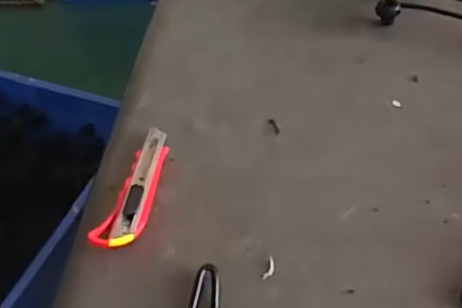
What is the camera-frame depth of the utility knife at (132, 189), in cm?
57.8
